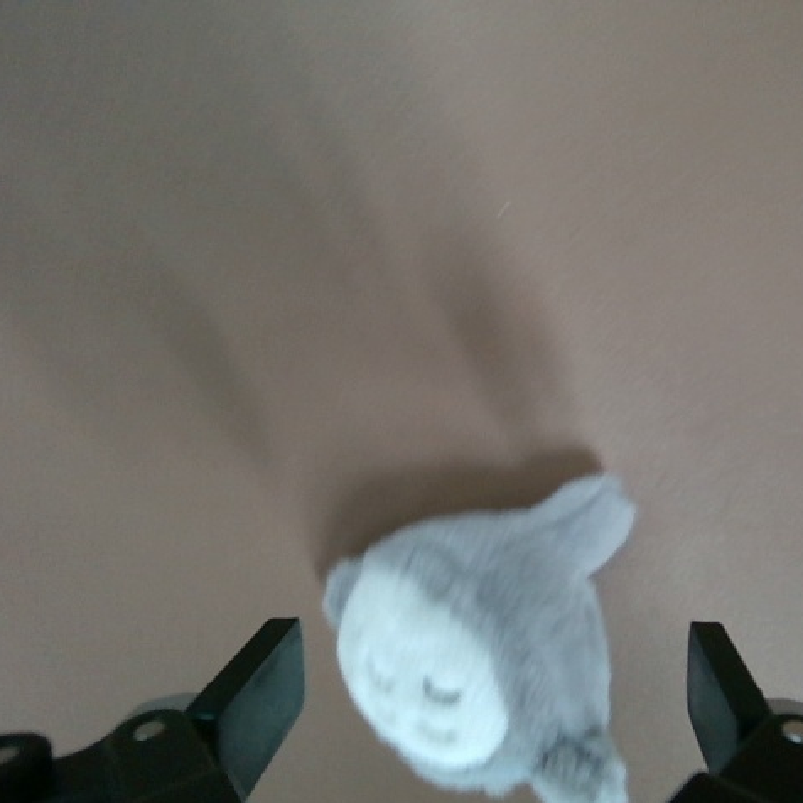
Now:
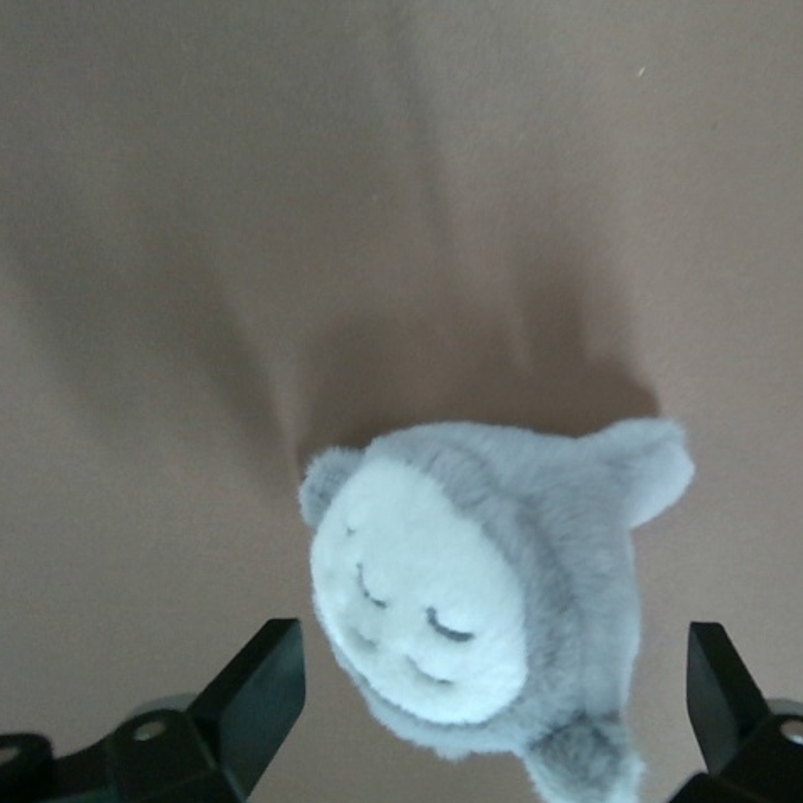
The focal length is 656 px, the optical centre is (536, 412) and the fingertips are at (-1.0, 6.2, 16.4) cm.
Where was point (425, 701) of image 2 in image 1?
[441, 755]
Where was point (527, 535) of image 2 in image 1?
[486, 606]
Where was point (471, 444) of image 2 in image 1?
[438, 540]
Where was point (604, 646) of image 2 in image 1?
[567, 679]
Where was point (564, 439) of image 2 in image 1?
[516, 512]
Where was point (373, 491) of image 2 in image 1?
[371, 594]
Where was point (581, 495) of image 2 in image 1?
[529, 561]
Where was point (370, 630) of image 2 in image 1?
[388, 706]
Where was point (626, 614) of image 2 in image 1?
[583, 649]
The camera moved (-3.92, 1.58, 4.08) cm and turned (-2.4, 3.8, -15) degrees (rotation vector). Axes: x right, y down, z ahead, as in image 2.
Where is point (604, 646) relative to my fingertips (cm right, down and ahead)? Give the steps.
In image 1: (567, 679)
Lens distortion: small
Corrected for the turn = (567, 679) rotated by (2.4, -3.8, 15) degrees = (458, 642)
Shift in x = 458 - 604 = -146 px
Pixels from centre = 458 - 536 = -78 px
Depth = (focal length * move right - pixels from centre * move ahead) / shift = (656 * (-3.92) - (-78) * 4.08) / (-146) = (-2571.52 - (-318.24)) / (-146) = -2253.28 / (-146) = 15.4 cm
Right of the camera = (x - centre x) * depth / focal length = (604 - 536) * 15.4 / 656 = 1.6 cm
Down from the camera = (y - centre y) * depth / focal length = (646 - 412) * 15.4 / 656 = 5.5 cm
Offset = (right, down, depth) - fingertips = (1.6, 5.5, 15.4) - (-1.0, 6.2, 16.4) = (2.6, -0.7, -1.0) cm
Between the fingers? maybe
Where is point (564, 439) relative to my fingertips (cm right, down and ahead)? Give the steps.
In image 1: (516, 512)
Lens distortion: small
Corrected for the turn = (516, 512) rotated by (2.4, -3.8, 15) degrees = (451, 471)
Shift in x = 451 - 564 = -113 px
Pixels from centre = 451 - 536 = -85 px
Depth = (focal length * move right - pixels from centre * move ahead) / shift = (656 * (-3.92) - (-85) * 4.08) / (-113) = (-2571.52 - (-346.8)) / (-113) = -2224.72 / (-113) = 19.7 cm
Right of the camera = (x - centre x) * depth / focal length = (564 - 536) * 19.7 / 656 = 0.8 cm
Down from the camera = (y - centre y) * depth / focal length = (439 - 412) * 19.7 / 656 = 0.8 cm
Offset = (right, down, depth) - fingertips = (0.8, 0.8, 19.7) - (-1.0, 6.2, 16.4) = (1.8, -5.4, 3.3) cm
Between the fingers? no
